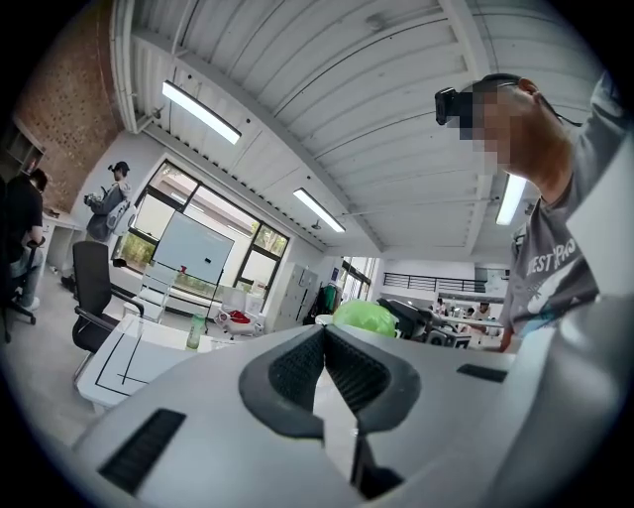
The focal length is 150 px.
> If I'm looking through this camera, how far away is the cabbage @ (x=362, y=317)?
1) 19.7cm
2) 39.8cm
1) 19.7cm
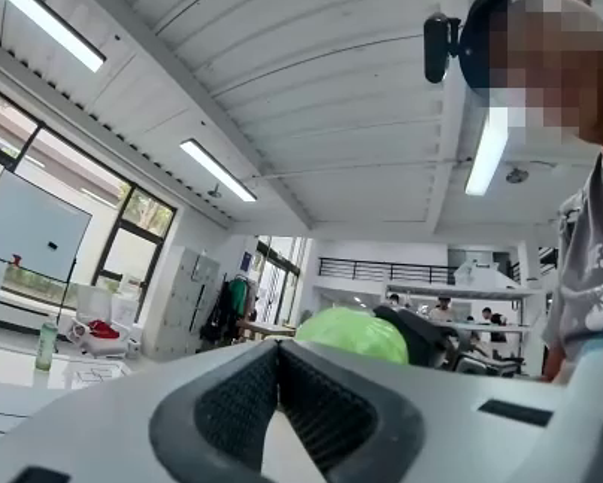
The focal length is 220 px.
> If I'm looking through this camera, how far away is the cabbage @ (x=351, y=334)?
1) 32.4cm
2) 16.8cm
2) 16.8cm
